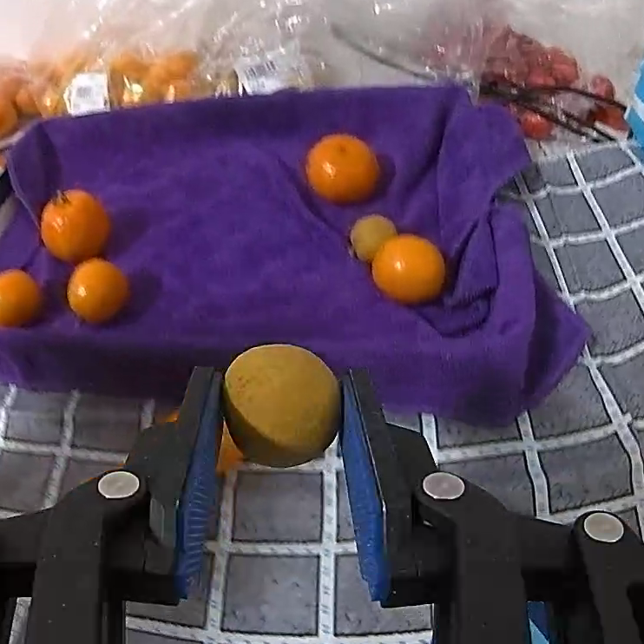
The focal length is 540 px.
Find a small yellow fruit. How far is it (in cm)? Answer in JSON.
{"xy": [369, 232], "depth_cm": 27.0}
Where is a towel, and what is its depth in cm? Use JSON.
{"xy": [234, 259], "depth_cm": 29.6}
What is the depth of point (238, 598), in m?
0.172
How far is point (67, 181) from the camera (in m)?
0.379
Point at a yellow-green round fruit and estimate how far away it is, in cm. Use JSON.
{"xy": [282, 404], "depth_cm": 10.6}
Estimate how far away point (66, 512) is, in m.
0.069
